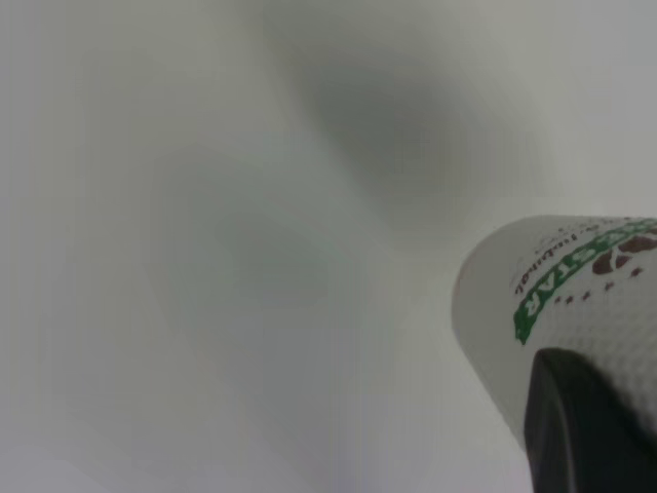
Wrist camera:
real distance the spot at pixel x=180, y=447 to the spot at pixel x=293, y=355	0.09 meters.
viewer distance to the spot at pixel x=155, y=473	0.39 meters.
the spot at pixel x=325, y=223 camera distance	0.34 meters.
the spot at pixel x=156, y=121 depth	0.34 meters.
the spot at pixel x=293, y=355 range from camera	0.36 meters.
the spot at pixel x=297, y=135 depth (from camera)	0.33 meters.
the spot at pixel x=180, y=447 depth from viewpoint	0.38 meters.
the spot at pixel x=513, y=458 camera range	0.36 meters.
